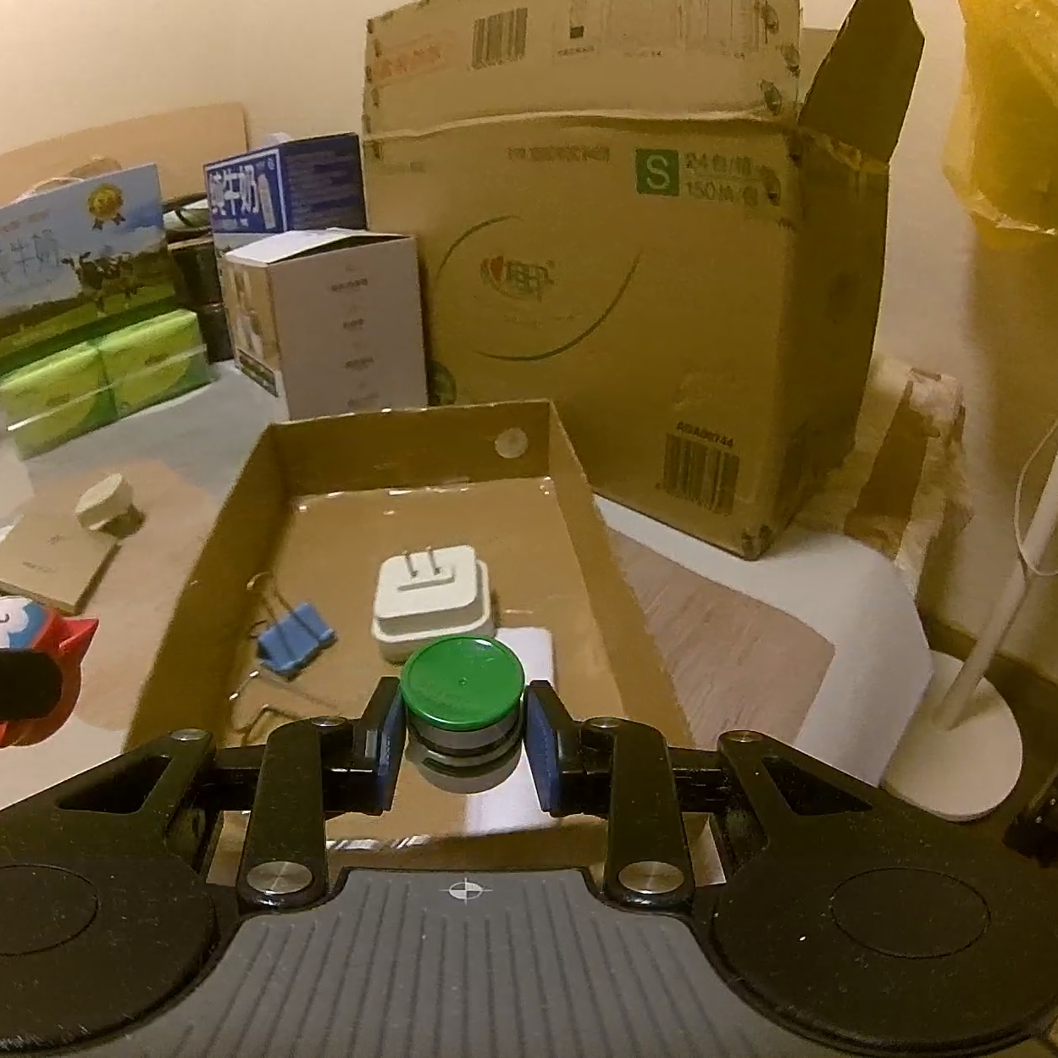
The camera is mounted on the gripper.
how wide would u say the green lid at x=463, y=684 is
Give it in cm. Around 2.5 cm
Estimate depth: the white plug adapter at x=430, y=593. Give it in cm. Around 32.9 cm
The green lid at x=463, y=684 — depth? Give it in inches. Around 5.1 in
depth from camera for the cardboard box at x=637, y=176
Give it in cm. Around 31.7 cm
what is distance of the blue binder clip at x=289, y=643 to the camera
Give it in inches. Around 12.9 in
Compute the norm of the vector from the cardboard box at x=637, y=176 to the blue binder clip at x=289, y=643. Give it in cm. Around 33.2 cm
